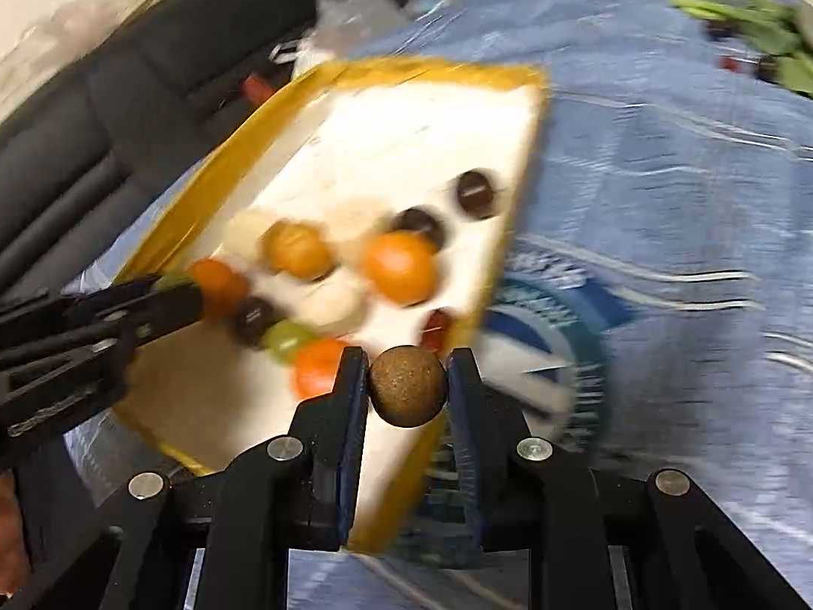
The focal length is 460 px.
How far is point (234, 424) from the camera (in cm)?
19.5
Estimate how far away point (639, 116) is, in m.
0.276
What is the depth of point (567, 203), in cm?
24.4
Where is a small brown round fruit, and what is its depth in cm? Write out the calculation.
Pixel: (407, 386)
Endpoints: (403, 345), (412, 427)
Span in pixels = √((412 − 403)² + (427 − 345)²) = 82 px
True span ≈ 2.1 cm
Distance = focal length × true span ÷ span in pixels = 460 × 2.1 ÷ 82 = 11.8 cm
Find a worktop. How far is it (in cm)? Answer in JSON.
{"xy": [745, 248], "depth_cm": 18.4}
